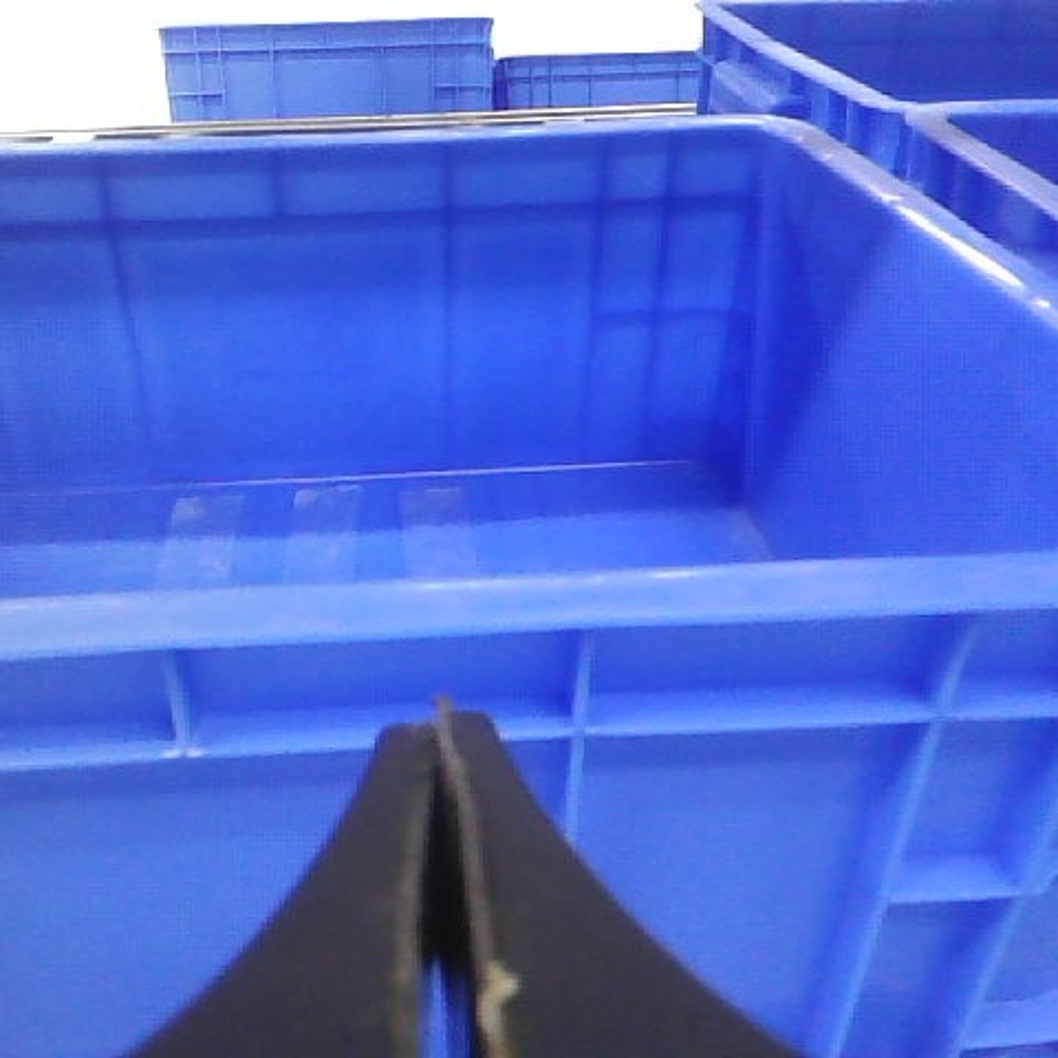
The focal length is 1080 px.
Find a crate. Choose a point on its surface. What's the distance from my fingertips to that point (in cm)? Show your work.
Where the fingertips would meet: at (437, 800), depth ≈ 11.7 cm
Crate: at (419, 65), depth ≈ 122.0 cm
Forward = object depth − fingertip depth = 122.0 − 11.7 = 110.3 cm
Right of the fingertips ≈ -1.4 cm
Down from the fingertips ≈ -52.8 cm
Straight-line distance = √(forward² + right² + down²) = √(110.3² + (-1.4)² + (-52.8)²) = 122.3 cm
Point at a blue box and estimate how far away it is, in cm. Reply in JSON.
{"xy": [616, 78], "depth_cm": 143.5}
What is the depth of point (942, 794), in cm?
19.8
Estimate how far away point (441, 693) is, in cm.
17.9
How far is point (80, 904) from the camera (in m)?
0.203
